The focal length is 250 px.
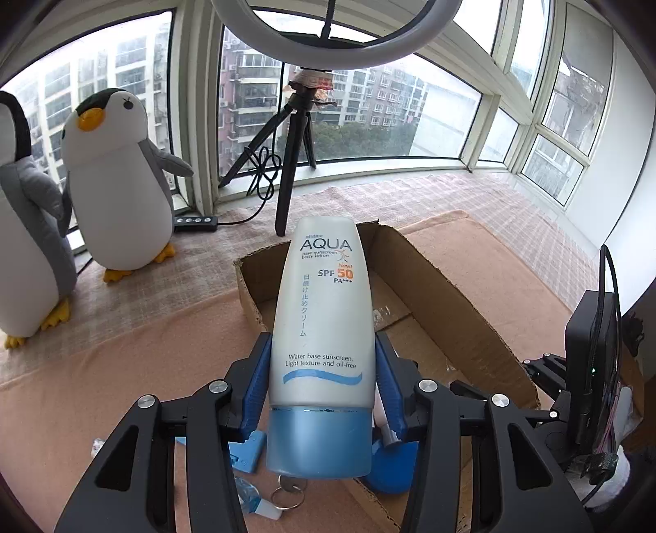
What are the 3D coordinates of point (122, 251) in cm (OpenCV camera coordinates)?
(-21.7, -2.4, 20.9)

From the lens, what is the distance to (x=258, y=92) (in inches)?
11.71

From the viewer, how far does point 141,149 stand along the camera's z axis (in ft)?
0.575

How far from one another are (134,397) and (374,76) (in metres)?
0.600

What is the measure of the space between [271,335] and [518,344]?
0.321 m

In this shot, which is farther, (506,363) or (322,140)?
(322,140)

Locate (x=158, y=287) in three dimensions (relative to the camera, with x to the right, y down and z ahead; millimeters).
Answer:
(-180, 15, 234)

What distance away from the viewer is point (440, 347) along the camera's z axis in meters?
0.235

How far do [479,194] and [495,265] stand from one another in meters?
0.353

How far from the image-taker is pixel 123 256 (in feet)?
0.698

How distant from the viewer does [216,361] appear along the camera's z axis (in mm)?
193

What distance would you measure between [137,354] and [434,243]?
40.8 centimetres

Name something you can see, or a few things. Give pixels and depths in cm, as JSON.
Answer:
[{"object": "smooth plastic sunscreen tube", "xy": [324, 312], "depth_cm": 10.0}]

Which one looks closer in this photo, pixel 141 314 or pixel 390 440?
pixel 390 440

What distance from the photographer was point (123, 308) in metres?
0.205

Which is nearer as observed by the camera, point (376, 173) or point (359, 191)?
point (359, 191)

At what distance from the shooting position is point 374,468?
0.133m

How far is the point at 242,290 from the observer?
0.584 ft
